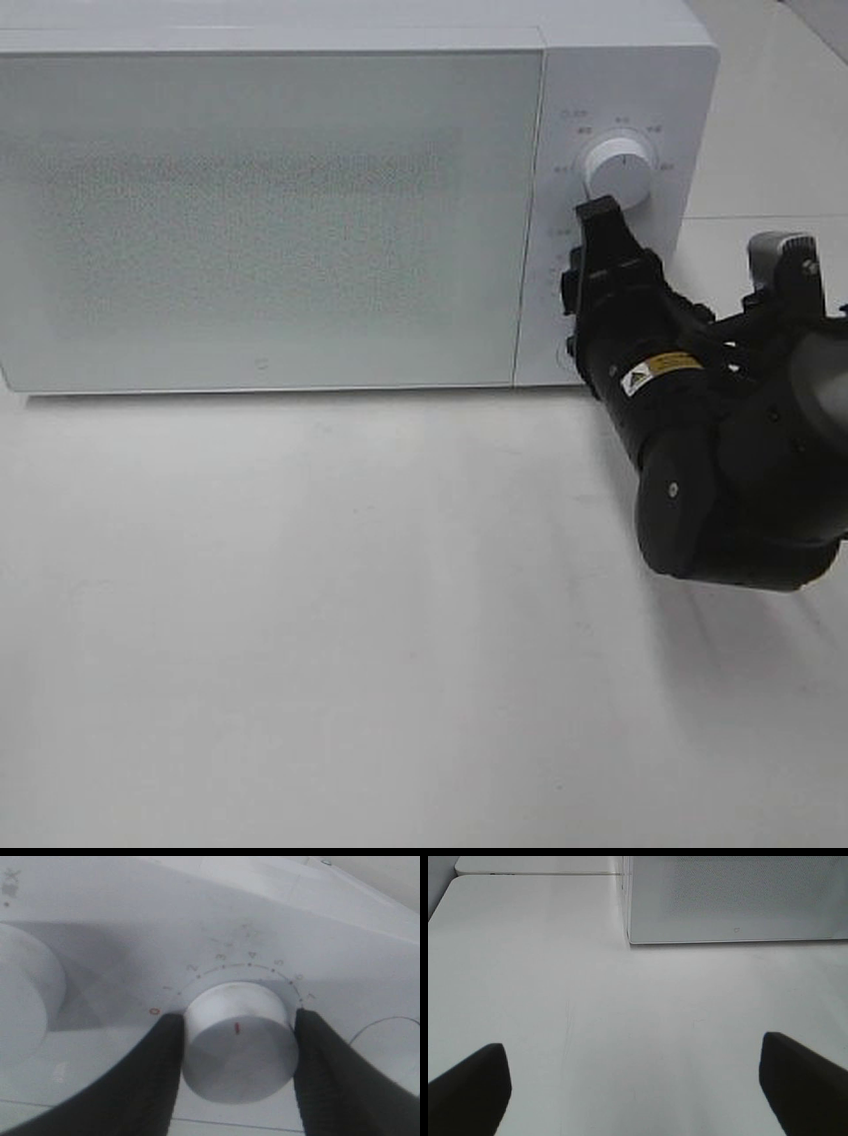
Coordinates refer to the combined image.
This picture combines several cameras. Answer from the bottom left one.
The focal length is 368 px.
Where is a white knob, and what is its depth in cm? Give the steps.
Location: (18, 989)
Opposite edges: (33, 937), (33, 1052)
Apparent size = 1052 - 937 = 115 px
Real size ≈ 3.1 cm
Depth = focal length · real size / apparent size = 368 · 3.1 / 115 = 9.9 cm
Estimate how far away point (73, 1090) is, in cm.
12.9
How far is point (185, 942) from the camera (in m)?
0.111
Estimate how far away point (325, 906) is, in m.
0.129
